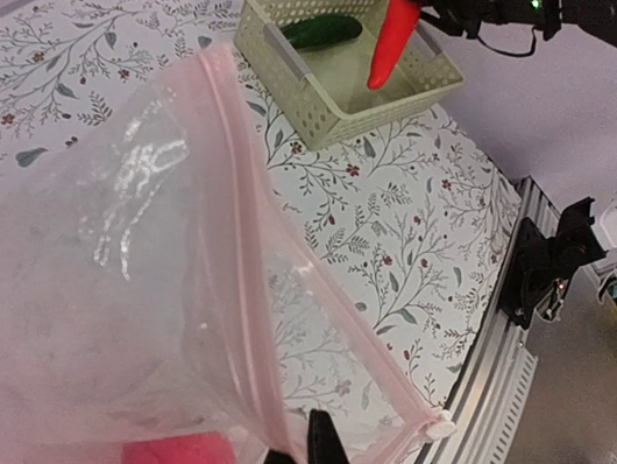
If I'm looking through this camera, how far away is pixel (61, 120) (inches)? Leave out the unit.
13.1

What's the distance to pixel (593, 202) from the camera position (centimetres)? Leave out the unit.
44.5

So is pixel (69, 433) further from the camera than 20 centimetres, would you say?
Yes

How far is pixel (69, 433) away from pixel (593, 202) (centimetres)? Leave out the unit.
63.7

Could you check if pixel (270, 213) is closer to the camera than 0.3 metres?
No

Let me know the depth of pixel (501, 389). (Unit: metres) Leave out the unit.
0.448

